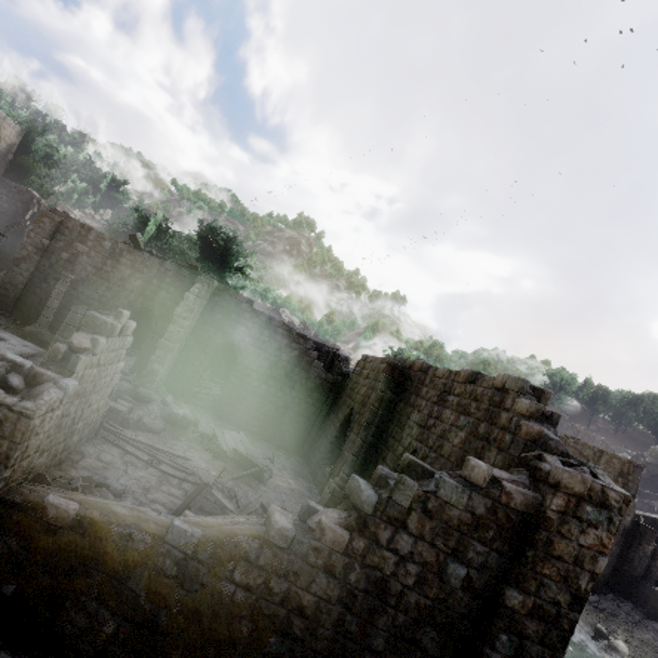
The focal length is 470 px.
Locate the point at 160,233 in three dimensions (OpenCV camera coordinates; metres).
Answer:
(-15.24, -8.61, 41.02)

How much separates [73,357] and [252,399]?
18.8 m

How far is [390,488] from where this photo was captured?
346 inches

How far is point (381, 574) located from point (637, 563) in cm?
4305

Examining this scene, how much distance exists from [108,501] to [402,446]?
9961mm

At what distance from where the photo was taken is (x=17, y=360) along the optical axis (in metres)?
8.09

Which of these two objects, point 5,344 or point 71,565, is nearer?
point 71,565

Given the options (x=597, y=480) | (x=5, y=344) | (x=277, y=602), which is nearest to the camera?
(x=277, y=602)

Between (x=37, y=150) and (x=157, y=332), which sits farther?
(x=37, y=150)

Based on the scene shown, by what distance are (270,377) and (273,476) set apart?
7.80m

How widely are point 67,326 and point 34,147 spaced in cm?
3212

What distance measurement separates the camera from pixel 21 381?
7.93 m

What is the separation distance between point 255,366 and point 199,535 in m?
19.7

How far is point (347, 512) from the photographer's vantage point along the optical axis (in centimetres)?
873

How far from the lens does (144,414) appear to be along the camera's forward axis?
1792 cm

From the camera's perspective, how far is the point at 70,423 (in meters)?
11.0

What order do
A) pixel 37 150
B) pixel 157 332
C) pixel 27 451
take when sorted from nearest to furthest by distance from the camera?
pixel 27 451 < pixel 157 332 < pixel 37 150

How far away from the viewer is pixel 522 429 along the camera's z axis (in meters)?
10.7

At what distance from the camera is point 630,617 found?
37.8 m

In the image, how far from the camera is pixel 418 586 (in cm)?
866

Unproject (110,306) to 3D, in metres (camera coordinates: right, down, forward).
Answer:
(-12.71, -1.32, 26.23)

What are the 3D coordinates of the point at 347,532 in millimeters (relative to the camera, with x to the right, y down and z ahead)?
(277, 3527, 8480)

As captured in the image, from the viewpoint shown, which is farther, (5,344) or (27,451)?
(5,344)
